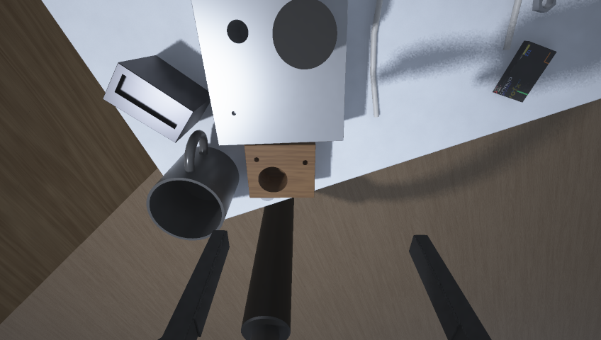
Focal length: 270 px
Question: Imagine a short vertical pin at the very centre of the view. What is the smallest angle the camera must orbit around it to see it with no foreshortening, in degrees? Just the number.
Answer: 63

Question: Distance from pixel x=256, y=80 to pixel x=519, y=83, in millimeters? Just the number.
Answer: 290

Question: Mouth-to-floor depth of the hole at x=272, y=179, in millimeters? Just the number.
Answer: 38

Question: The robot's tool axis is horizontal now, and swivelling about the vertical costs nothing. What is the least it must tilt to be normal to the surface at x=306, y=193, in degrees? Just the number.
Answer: 90

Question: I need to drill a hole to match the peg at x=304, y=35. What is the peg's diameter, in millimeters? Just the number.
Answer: 44

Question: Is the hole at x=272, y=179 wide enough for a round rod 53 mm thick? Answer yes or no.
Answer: No

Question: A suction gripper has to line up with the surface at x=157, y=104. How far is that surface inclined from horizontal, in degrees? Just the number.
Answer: 0

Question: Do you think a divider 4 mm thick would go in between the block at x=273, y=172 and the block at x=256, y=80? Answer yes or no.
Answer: Yes

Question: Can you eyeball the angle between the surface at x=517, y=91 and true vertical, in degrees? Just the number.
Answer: 90

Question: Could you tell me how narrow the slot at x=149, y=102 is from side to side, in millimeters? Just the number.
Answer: 20

